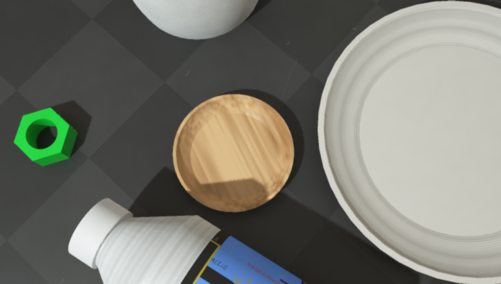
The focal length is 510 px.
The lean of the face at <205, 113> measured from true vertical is 45°.
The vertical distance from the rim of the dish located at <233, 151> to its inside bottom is 0.3 inches.
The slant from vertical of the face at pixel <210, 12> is 2°.
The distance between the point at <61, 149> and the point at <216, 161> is 3.2 inches.
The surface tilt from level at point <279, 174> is 45°.
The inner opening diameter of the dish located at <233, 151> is 2.4 inches.
